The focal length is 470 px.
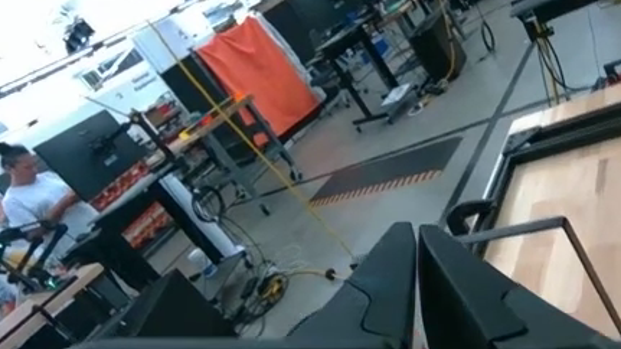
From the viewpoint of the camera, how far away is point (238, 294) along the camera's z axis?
333.7 cm

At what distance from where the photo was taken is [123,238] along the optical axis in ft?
10.354

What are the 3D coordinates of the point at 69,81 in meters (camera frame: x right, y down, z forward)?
(-2.320, -0.912, 4.852)

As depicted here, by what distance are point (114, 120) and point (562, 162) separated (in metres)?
3.242

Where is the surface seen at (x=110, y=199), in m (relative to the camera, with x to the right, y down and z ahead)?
(-1.227, 0.154, 3.085)

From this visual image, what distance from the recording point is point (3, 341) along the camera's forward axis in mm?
2406

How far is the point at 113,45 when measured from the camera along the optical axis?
199.72 inches

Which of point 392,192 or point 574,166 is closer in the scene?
point 574,166

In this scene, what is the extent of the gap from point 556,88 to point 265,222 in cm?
336.0

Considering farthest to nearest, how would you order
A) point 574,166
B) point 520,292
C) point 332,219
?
1. point 332,219
2. point 574,166
3. point 520,292

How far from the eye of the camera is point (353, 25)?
4.611 metres

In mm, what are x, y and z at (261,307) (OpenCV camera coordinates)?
(-291, 824, 2978)

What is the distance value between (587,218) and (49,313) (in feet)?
8.493

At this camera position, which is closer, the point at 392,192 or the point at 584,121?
the point at 584,121

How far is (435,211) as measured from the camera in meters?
2.587

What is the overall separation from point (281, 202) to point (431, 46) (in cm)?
216.0

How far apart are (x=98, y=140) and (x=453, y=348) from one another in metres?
3.422

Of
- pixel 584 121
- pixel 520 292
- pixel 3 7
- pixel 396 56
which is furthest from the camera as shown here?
pixel 396 56

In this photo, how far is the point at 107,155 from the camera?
125.80 inches

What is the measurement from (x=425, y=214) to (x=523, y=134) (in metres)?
1.896

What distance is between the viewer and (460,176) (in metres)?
2.751

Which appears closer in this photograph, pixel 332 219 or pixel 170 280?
pixel 170 280

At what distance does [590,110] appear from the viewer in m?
0.725
